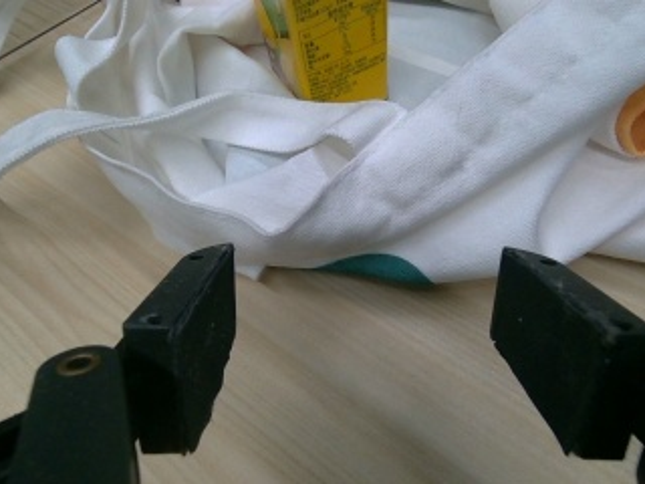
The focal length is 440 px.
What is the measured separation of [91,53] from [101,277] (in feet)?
0.304

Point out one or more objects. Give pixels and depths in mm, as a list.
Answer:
- yellow juice carton (329, 47): 175 mm
- crumpled white cloth tote bag (458, 182): 146 mm
- wooden table (349, 402): 148 mm

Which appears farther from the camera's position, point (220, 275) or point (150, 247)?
point (150, 247)

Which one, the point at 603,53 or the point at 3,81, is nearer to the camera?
the point at 603,53

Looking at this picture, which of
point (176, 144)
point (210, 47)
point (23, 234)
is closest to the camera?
point (176, 144)

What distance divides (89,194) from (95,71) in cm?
5.8

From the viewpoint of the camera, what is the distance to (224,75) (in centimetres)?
22.0

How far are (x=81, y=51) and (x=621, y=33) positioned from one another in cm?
19.7

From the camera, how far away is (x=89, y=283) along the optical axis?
0.180 metres

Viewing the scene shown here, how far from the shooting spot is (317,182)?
0.504 feet

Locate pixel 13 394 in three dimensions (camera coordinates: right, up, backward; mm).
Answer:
(-112, -55, -158)

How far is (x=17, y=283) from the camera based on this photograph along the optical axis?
0.182 meters

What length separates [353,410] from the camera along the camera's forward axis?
0.147 m

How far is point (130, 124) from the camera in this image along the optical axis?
0.159 meters

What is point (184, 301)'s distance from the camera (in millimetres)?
75

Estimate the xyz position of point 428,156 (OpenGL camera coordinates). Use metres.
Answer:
(0.035, 0.028, -0.143)

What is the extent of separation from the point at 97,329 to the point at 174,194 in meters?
0.067

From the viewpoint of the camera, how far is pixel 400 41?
0.253 m
